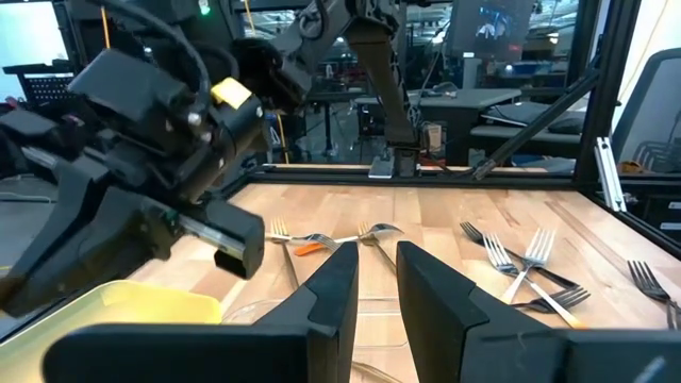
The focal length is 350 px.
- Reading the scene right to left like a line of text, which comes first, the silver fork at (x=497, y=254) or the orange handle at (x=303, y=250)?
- The silver fork
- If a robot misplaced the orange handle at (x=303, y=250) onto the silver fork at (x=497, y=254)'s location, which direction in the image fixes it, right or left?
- Left
